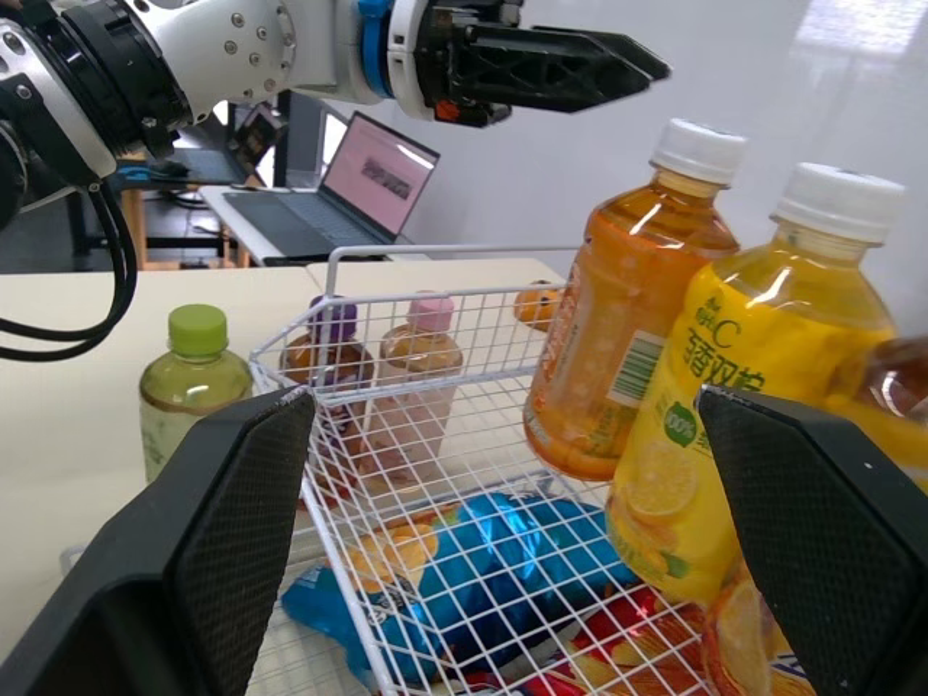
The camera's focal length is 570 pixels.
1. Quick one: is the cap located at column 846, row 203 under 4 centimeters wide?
yes
